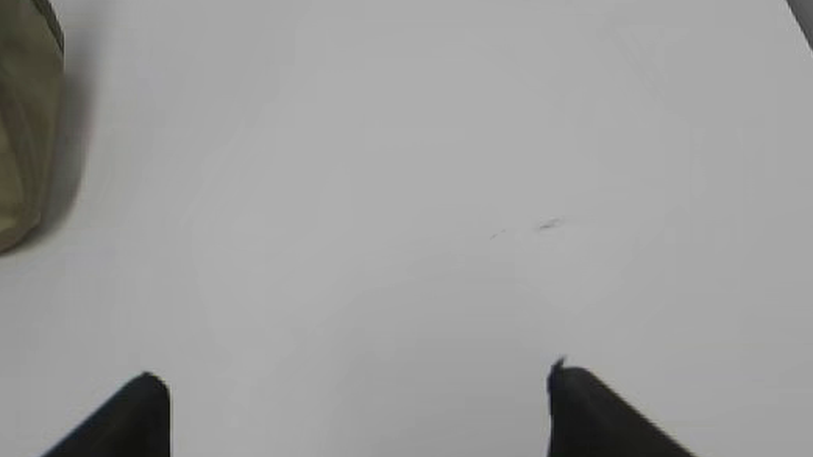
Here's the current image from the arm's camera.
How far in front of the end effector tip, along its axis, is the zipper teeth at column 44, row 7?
37.8 cm.
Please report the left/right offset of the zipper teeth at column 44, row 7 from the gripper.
17.7 cm to the left.
